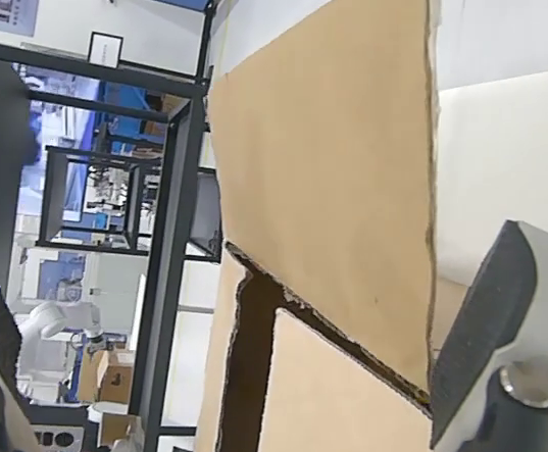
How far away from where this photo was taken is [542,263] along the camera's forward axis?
0.085 metres

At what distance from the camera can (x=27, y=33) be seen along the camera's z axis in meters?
3.060

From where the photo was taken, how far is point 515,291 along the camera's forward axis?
0.084 m

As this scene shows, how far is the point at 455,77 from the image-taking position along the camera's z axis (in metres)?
1.112

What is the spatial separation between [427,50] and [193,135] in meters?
0.712

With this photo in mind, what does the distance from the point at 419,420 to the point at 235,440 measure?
0.684ft

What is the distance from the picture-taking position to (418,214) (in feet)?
0.466

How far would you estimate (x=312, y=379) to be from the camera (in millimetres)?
236

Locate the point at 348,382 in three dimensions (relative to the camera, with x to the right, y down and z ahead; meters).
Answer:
(0.029, 0.064, 0.199)

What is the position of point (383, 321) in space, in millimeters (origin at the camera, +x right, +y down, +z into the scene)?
(34, 32, 160)

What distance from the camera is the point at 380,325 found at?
0.164 meters

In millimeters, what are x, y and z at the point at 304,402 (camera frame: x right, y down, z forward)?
(14, 87, 242)

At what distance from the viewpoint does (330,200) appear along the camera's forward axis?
0.201 metres

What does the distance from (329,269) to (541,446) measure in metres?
0.136

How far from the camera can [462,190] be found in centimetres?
36.9
